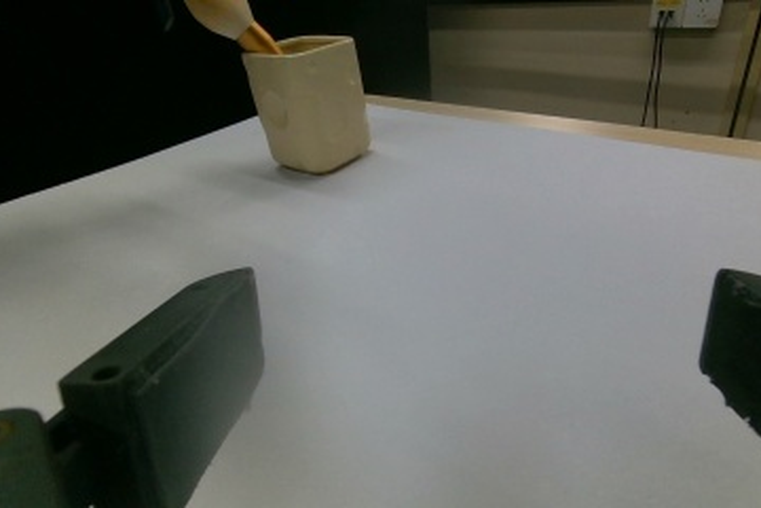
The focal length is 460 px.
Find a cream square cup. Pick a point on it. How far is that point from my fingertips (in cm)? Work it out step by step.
Where the fingertips would meet: pixel (474, 280), depth ≈ 11.2 cm
Cream square cup: pixel (307, 89), depth ≈ 38.8 cm
Forward = object depth - fingertip depth = 38.8 - 11.2 = 27.6 cm
Right of the fingertips ≈ -11.9 cm
Down from the fingertips ≈ -14.5 cm
Total distance = sqrt(forward^2 + right^2 + down^2) = sqrt(27.6^2 + (-11.9)^2 + (-14.5)^2) = 33.4 cm
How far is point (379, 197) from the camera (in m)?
0.382
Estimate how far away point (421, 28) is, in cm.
139.5
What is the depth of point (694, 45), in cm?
125.1
